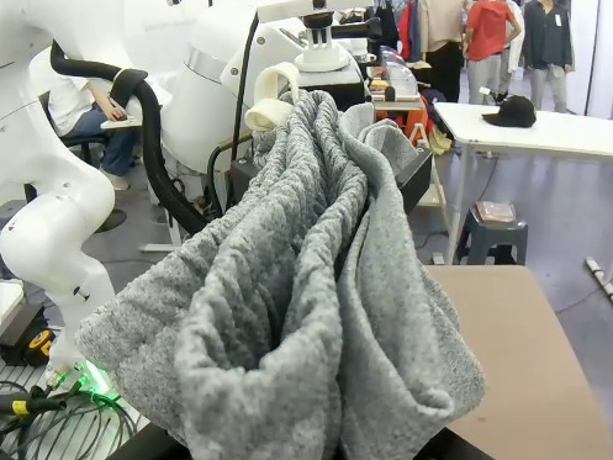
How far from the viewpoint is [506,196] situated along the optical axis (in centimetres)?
306.6

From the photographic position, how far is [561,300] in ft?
6.542

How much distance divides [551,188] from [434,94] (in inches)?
49.36

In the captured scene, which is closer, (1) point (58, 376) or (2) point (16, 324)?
(1) point (58, 376)

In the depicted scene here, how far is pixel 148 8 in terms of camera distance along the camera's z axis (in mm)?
3266

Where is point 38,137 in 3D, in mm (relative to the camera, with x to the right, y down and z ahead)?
(-414, -146, 600)

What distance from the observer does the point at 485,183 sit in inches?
128.56

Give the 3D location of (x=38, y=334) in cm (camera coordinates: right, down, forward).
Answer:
(-58.1, 22.2, 83.5)

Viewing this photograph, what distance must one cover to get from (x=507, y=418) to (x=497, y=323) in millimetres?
202

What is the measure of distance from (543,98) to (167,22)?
3530 millimetres

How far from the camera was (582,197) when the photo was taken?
9.878 ft

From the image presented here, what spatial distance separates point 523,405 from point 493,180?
310.6 cm

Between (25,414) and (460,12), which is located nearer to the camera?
(25,414)

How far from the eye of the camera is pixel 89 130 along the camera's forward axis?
2517mm

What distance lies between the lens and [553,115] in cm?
194.4

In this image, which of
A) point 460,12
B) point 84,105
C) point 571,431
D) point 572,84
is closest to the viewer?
point 571,431

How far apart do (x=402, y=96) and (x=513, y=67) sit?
222.5cm

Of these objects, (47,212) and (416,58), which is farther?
(416,58)

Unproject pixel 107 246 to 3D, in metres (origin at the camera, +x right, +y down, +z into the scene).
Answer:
(-1.284, 0.097, 2.712)

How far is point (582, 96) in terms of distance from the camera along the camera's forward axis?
4.827 metres

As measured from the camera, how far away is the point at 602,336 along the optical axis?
1736mm

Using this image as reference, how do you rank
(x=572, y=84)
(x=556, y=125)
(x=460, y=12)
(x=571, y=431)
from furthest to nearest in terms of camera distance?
(x=572, y=84) > (x=460, y=12) > (x=556, y=125) > (x=571, y=431)

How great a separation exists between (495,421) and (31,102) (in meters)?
0.810
